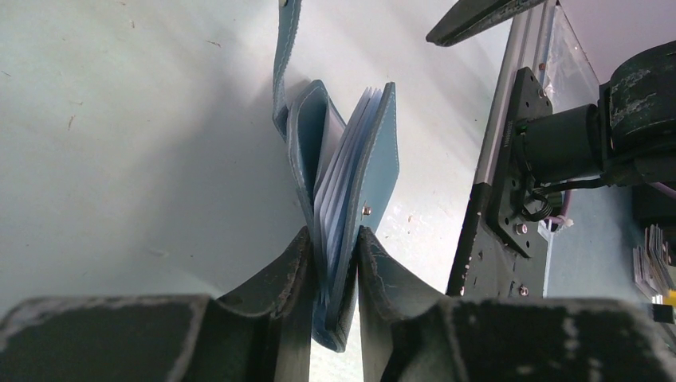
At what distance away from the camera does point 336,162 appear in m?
0.128

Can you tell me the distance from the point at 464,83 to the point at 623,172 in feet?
0.457

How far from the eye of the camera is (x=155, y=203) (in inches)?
5.37

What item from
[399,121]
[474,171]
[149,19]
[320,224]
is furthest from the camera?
[474,171]

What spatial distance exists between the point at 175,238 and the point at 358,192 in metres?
0.078

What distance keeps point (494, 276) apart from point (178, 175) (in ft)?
0.816

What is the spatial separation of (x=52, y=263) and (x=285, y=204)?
0.093m

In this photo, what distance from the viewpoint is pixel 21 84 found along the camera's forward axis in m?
0.116

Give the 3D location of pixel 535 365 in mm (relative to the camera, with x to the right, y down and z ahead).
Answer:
(17, 15, 29)

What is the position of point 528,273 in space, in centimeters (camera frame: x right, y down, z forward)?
(17.1, 7.4, 30.9)

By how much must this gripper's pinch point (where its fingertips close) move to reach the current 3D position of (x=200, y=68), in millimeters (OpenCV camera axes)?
(-62, -75, 6)

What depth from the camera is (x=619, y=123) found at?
24.6 centimetres

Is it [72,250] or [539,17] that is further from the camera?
[539,17]

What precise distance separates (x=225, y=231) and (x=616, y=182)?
0.292 m

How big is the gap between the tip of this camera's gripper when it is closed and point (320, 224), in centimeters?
3.8

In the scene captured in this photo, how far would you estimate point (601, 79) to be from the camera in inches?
21.90

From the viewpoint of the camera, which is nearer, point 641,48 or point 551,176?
point 551,176

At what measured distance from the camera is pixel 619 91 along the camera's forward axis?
0.832 ft

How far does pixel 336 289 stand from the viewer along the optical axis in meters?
0.113

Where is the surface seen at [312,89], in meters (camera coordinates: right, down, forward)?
(-0.014, -0.054, 0.178)

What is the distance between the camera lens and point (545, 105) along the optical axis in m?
0.377

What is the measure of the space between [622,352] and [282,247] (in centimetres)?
14.9

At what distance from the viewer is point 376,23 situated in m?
0.237

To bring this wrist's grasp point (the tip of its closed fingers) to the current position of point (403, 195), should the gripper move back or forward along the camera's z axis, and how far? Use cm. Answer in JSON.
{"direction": "forward", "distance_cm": 8.0}

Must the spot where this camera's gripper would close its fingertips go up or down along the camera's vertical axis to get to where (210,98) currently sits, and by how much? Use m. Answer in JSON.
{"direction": "up", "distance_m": 0.061}

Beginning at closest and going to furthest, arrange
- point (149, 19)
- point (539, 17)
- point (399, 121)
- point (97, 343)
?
1. point (97, 343)
2. point (149, 19)
3. point (399, 121)
4. point (539, 17)

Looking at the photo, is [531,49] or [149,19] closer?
[149,19]
